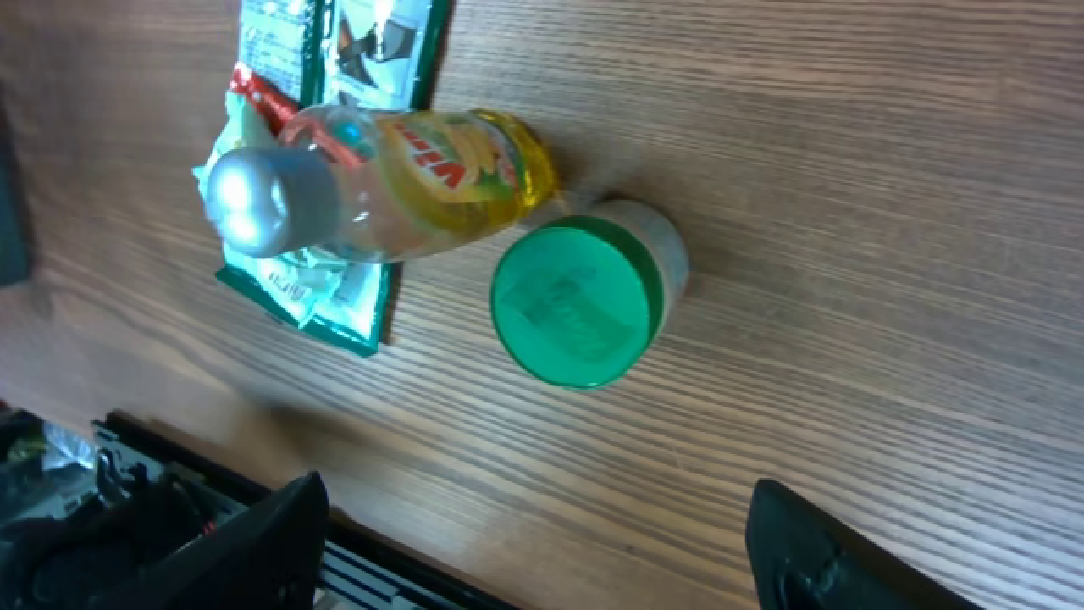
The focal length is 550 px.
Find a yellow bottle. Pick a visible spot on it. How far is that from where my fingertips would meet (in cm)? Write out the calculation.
Where the fingertips would meet: at (535, 505), depth ≈ 9.5 cm
Yellow bottle: at (385, 187), depth ≈ 18.0 cm
Forward = object depth - fingertip depth = 18.0 - 9.5 = 8.5 cm
Right of the fingertips ≈ -4.9 cm
Down from the fingertips ≈ -7.3 cm
Total distance = √(forward² + right² + down²) = √(8.5² + (-4.9)² + (-7.3)²) = 12.2 cm
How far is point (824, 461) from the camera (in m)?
0.27
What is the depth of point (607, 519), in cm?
33.3
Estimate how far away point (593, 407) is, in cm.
31.4
